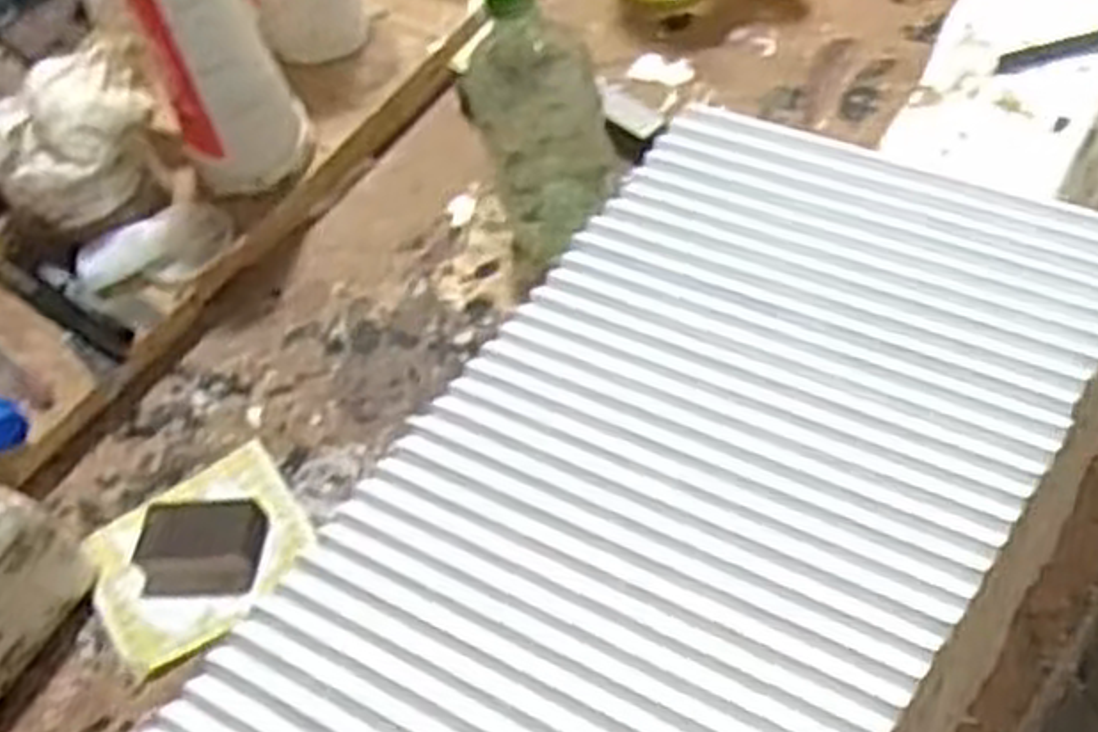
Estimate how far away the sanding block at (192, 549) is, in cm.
72.0
